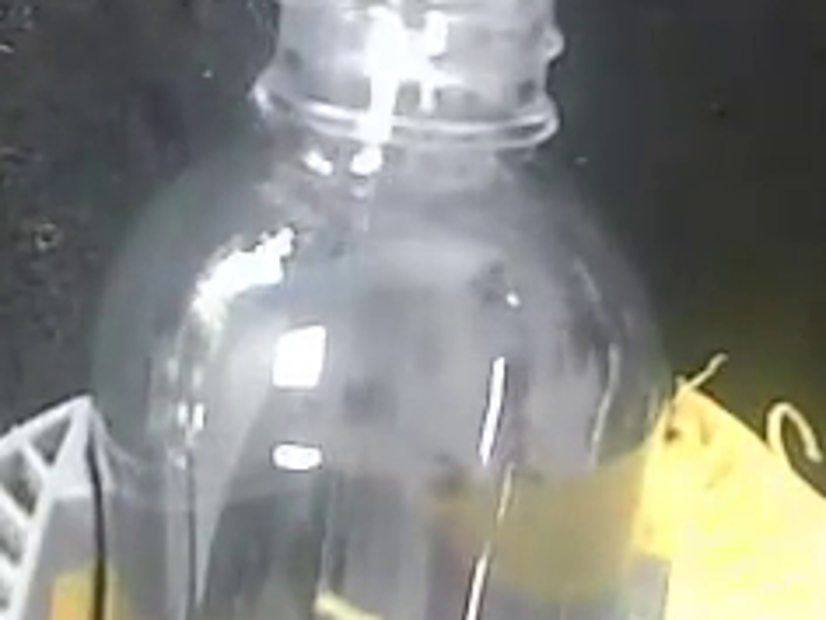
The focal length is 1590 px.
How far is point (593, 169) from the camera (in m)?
0.17
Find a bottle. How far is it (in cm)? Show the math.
Location: (383, 369)
Endpoints: (98, 487), (633, 525)
Size in pixels = √((633 - 98)² + (525 - 487)²) = 536 px
Physical size ≈ 3.8 cm
Depth = focal length × physical size / size in pixels = 1590 × 3.8 / 536 = 11.3 cm
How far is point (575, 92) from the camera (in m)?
0.17
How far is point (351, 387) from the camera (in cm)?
10.7
